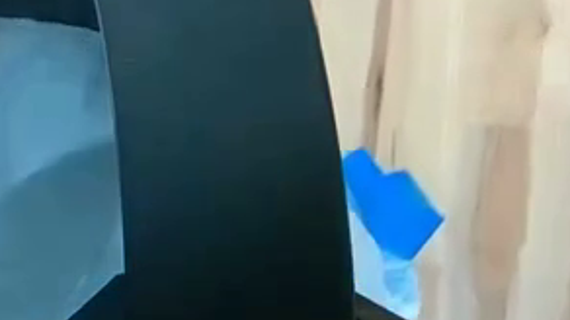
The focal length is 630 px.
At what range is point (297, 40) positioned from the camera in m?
0.091

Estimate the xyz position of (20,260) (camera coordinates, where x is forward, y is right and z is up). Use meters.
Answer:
(0.124, -0.055, -0.021)

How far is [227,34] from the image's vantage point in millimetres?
90

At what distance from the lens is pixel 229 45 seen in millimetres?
89

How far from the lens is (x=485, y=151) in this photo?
421 millimetres

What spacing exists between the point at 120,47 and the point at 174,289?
0.034 metres

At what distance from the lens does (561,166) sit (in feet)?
1.389

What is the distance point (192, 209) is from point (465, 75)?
1.214 ft

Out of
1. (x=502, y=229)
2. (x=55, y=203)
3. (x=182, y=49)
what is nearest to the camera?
(x=182, y=49)

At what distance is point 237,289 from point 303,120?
0.025 m

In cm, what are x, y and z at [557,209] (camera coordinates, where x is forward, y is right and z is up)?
(42.0, 16.1, -3.1)

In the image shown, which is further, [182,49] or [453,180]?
[453,180]

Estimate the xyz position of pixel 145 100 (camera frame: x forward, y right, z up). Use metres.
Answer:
(0.084, -0.019, 0.008)

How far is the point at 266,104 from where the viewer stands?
88mm

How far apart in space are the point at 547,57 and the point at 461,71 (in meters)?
0.052

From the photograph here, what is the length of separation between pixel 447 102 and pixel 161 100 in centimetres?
35.9

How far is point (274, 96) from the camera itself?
0.291ft

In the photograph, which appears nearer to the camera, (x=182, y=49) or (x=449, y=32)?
(x=182, y=49)

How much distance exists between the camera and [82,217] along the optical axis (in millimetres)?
124

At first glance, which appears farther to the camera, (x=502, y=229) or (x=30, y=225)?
(x=502, y=229)

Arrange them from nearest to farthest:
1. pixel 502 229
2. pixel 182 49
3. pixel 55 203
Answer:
1. pixel 182 49
2. pixel 55 203
3. pixel 502 229

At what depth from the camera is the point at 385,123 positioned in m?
0.418

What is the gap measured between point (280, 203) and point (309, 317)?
15 mm
